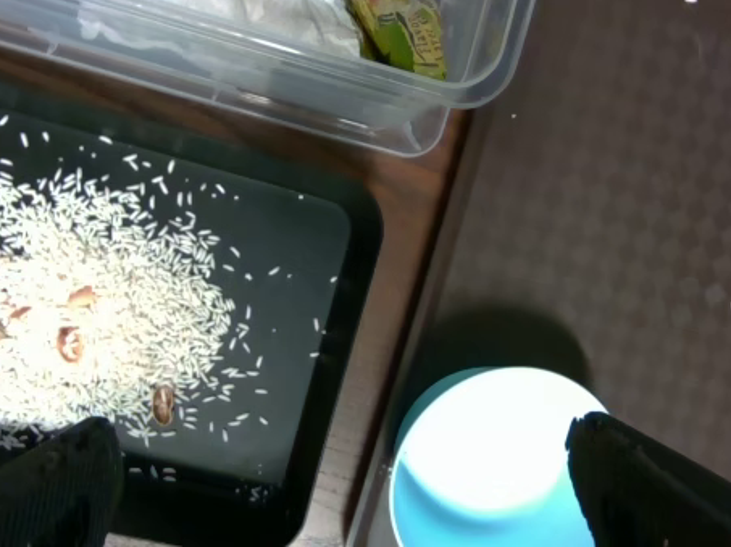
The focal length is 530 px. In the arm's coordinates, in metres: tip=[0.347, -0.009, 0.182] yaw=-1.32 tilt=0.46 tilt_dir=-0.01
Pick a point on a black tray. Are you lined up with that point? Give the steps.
Black tray: at (299, 223)
Spot straight below the gripper: (293, 316)
Error right in the picture: about 0.003 m
Error up in the picture: about 0.050 m
Picture right, in the arm's axes = (cos(yaw), sin(yaw)) = (cos(-1.32), sin(-1.32)) = (0.248, -0.969)
Picture up, in the arm's axes = (-sin(yaw), cos(yaw)) = (0.969, 0.248)
Move = error right * picture right + error up * picture up = 0.003 * (0.248, -0.969) + 0.050 * (0.969, 0.248) = (0.049, 0.009) m
New position = tip + move = (0.347, -0.009) + (0.049, 0.009) = (0.396, 0.000) m
Distance to move = sqrt(0.049^2 + 0.009^2) = 0.050 m
Lined up (within 0.02 m)? 0.050 >= 0.02, so no
